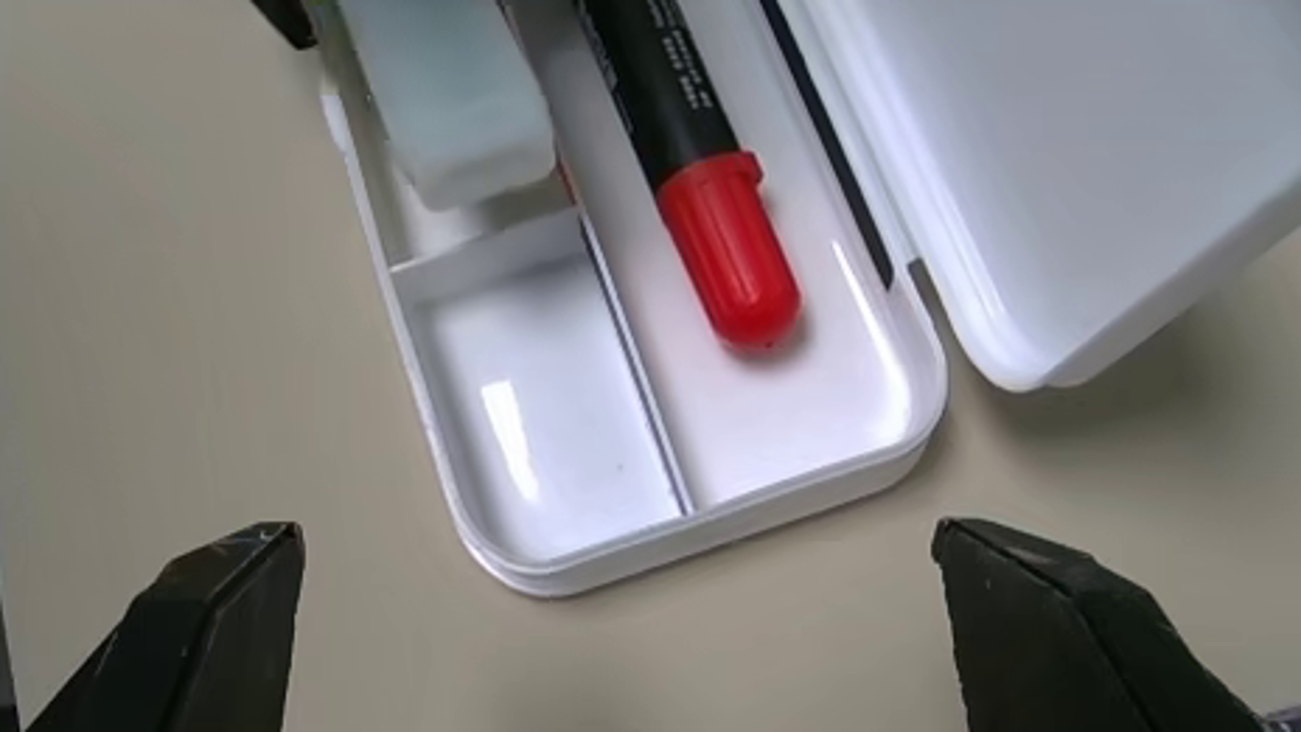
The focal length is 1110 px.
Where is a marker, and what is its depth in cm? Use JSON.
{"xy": [702, 175], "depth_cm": 19.1}
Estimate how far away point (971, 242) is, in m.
0.179
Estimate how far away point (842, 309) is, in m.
0.196
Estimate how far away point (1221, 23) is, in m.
0.122
